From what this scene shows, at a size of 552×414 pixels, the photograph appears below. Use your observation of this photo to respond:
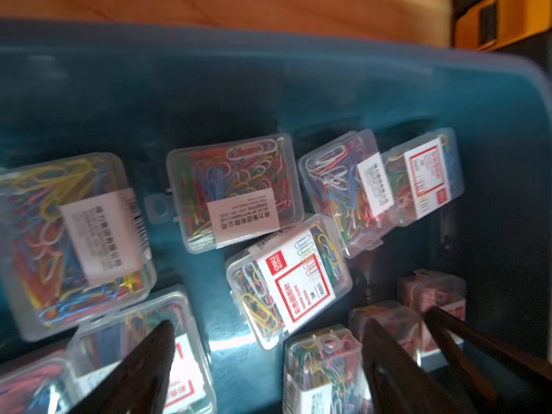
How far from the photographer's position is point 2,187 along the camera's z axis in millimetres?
92

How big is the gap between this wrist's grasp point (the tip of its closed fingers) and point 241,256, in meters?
0.043

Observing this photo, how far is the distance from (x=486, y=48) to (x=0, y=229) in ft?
1.050

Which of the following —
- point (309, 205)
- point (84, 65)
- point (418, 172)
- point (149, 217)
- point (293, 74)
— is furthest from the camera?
point (418, 172)

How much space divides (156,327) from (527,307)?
0.267 metres

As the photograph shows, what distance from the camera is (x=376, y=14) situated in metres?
0.175

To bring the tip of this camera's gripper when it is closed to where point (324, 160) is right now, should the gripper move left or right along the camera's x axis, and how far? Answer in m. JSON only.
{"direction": "right", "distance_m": 0.033}

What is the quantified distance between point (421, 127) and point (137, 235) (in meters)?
0.206

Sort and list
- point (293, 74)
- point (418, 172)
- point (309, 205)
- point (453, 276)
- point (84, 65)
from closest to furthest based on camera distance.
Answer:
point (84, 65), point (293, 74), point (309, 205), point (418, 172), point (453, 276)

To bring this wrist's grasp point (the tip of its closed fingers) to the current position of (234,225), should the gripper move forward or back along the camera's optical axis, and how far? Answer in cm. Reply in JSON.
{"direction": "forward", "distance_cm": 2.5}

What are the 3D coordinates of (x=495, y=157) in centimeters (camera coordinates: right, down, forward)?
(16.4, -3.5, 17.8)

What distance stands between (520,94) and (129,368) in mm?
233

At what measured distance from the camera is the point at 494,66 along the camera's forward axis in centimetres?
12.3

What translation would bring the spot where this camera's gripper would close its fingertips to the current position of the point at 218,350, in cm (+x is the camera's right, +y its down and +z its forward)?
(-3.5, 3.9, 5.5)

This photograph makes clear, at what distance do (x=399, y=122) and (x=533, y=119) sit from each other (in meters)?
0.076

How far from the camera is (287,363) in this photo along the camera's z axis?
0.159m

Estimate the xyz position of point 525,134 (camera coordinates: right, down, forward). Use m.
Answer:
(0.165, -0.046, 0.158)

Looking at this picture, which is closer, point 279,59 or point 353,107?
point 279,59

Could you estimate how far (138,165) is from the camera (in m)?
0.121

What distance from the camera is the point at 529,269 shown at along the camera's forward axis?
187 millimetres

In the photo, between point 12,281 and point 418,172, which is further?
point 418,172

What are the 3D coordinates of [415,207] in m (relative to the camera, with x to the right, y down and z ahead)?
(0.102, 0.000, 0.173)

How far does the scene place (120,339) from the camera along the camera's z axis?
0.358 feet

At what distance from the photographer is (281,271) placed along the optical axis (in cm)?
13.3

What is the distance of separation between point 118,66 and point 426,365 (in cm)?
26.3

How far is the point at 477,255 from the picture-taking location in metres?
0.212

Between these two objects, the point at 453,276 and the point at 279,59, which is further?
the point at 453,276
